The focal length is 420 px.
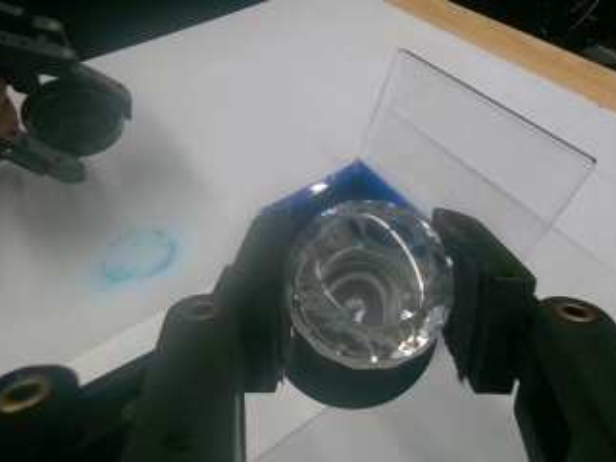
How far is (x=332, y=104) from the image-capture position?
1.263ft

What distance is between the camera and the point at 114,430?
6.2 centimetres

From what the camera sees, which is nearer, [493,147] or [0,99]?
[493,147]

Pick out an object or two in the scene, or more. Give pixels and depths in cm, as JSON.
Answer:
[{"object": "crystal-topped stamp", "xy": [368, 287], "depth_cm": 8.6}]

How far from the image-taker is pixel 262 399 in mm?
220

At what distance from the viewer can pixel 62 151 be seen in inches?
9.76

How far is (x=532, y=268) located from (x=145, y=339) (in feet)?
0.787

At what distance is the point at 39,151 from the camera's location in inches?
9.37

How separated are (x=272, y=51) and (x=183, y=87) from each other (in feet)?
0.349

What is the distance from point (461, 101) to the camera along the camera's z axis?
242mm

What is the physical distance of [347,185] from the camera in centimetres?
29.6

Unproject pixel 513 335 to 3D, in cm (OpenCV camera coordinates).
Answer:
(3.8, 1.9, 7.5)

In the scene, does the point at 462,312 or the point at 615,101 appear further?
the point at 615,101

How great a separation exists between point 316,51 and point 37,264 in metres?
0.331

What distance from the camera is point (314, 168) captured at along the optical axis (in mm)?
332

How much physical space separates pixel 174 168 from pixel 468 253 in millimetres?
303

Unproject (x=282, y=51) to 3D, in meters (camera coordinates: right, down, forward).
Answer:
(-0.028, -0.196, 0.456)

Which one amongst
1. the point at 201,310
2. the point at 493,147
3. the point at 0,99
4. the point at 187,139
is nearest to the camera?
the point at 201,310
